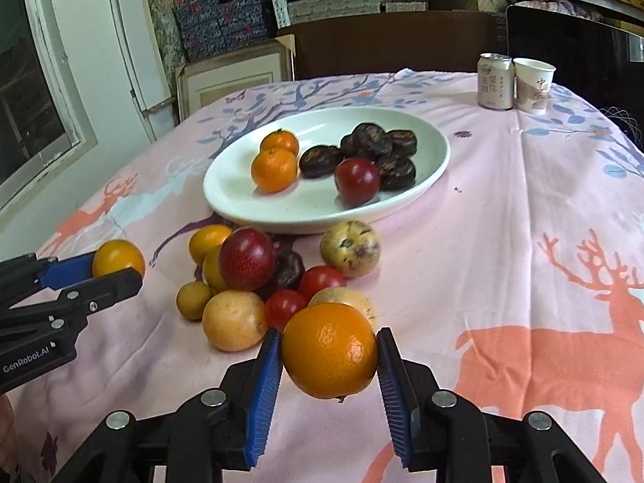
Guess how far the deeper orange mandarin is from the lens. Report lengths in centimetres. No need to be exact. Leave out the unit.
10

Edge to edge, how wide is the deeper orange mandarin, in centimetres? No need to be exact. Leave out the unit.
3

